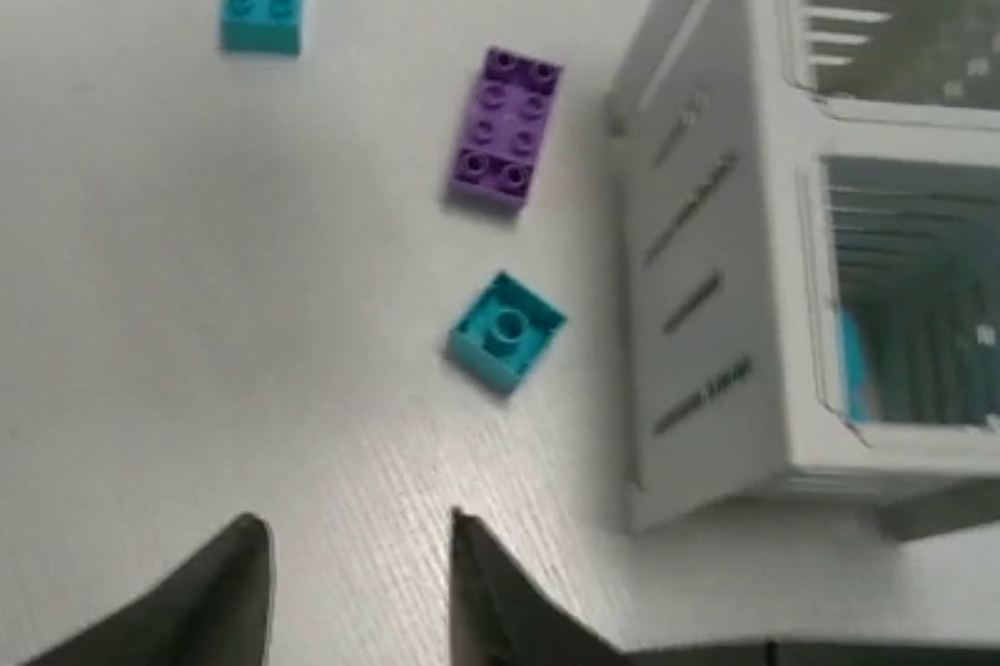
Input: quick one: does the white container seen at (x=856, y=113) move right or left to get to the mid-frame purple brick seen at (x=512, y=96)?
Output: Left
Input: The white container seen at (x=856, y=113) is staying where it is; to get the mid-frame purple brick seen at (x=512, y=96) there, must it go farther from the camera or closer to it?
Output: Closer
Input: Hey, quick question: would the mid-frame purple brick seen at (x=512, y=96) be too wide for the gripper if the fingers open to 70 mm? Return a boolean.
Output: False
